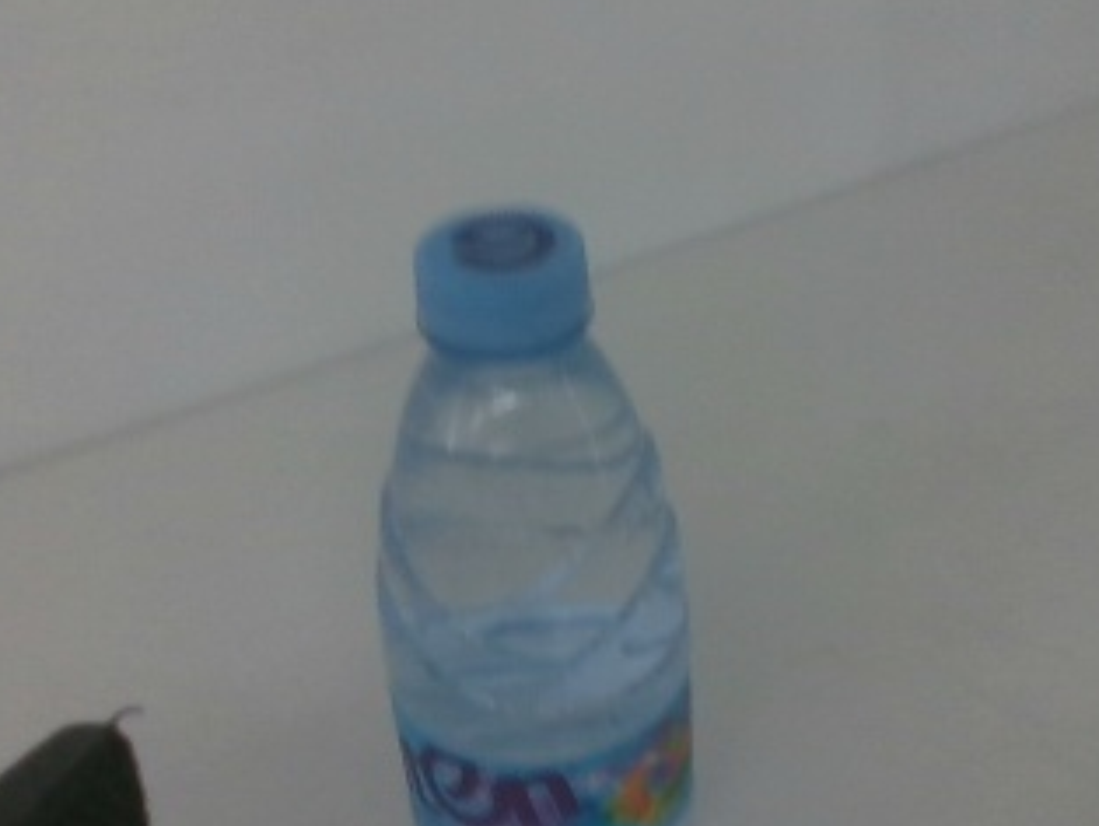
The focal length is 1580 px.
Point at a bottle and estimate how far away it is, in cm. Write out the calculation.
Position in the image: (526, 565)
Edge pixels: (380, 582), (680, 557)
Span in the image = √((680 - 380)² + (582 - 557)²) = 301 px
Actual span ≈ 6.0 cm
Depth = focal length × actual span / span in the image = 1580 × 6.0 / 301 = 31.5 cm
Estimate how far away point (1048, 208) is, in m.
0.629
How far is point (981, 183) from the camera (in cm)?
65.0
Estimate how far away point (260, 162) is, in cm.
50.5
